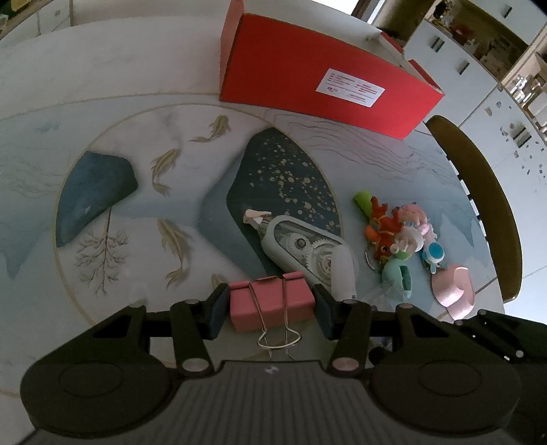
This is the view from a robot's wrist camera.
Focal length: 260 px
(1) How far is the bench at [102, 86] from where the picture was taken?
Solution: 22.0 cm
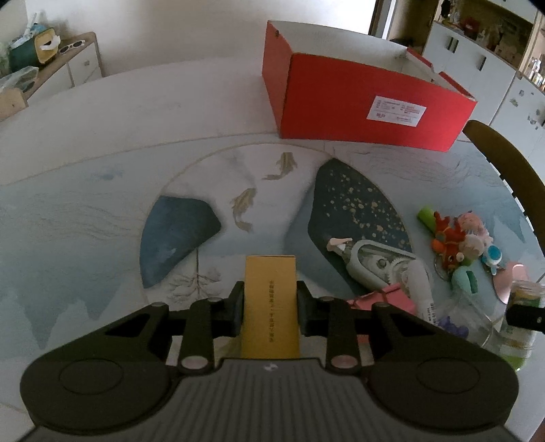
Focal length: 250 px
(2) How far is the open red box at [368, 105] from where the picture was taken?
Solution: 25.0 cm
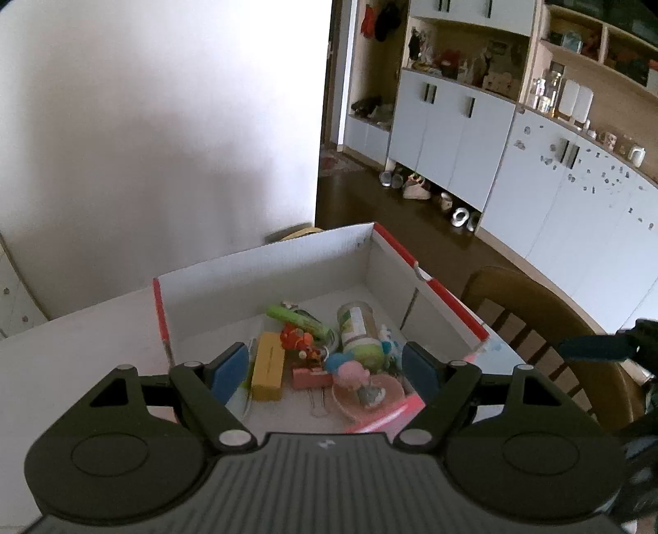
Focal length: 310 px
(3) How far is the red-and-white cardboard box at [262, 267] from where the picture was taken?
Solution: 35.0 cm
